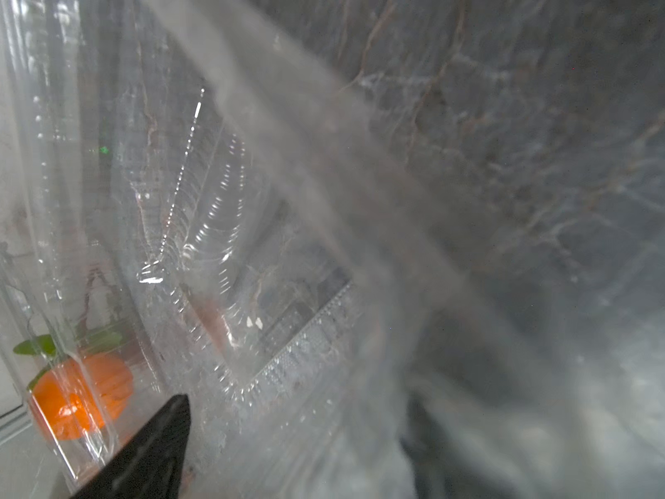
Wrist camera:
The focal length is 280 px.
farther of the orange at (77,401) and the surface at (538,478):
The orange at (77,401).
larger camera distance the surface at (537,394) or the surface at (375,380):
The surface at (375,380).
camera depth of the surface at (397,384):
105mm.
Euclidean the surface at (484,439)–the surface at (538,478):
15mm.
